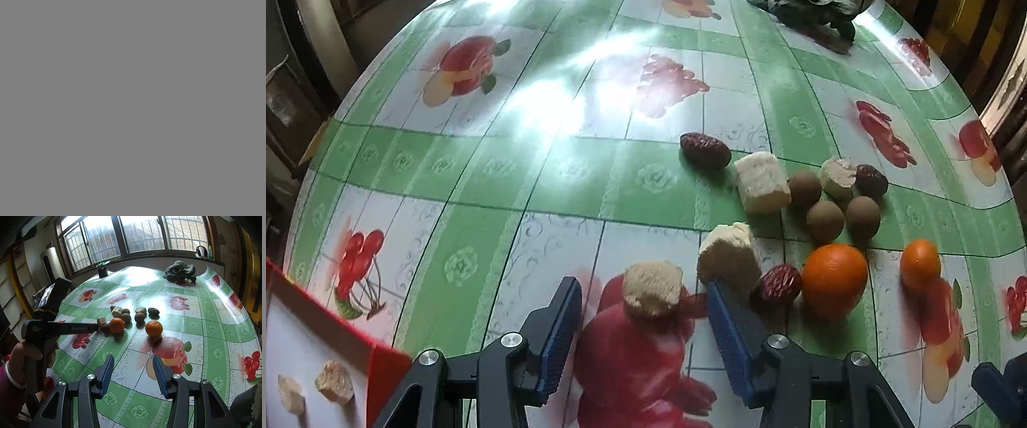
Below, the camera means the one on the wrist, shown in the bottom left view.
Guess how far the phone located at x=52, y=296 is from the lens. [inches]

Around 4.4in.

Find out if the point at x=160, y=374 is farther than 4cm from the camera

Yes.

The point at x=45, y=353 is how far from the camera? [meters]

Around 0.126m.

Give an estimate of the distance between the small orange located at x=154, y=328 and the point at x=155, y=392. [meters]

Around 0.112m.

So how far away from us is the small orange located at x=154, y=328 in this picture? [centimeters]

Around 18.4cm.

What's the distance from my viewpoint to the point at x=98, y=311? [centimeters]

Around 32.9cm.

